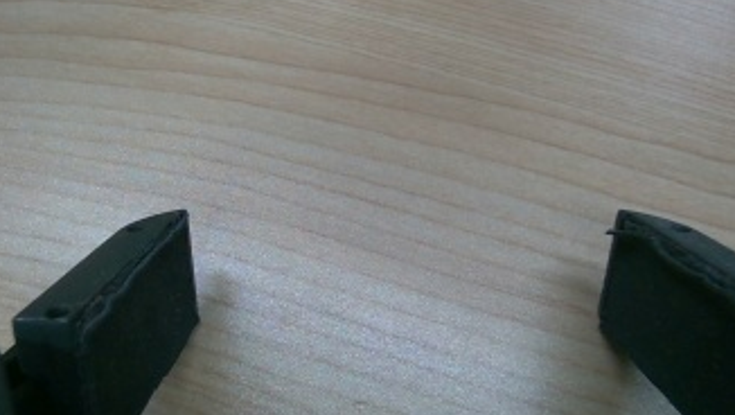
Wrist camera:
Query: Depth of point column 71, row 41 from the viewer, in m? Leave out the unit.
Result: 0.136
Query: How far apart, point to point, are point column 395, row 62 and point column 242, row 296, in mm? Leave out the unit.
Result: 75
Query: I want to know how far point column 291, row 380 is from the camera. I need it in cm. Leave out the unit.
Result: 9.8
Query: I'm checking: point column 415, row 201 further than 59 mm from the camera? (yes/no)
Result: Yes
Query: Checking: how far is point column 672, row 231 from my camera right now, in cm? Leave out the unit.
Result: 7.7
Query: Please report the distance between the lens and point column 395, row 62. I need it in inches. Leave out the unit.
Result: 5.3
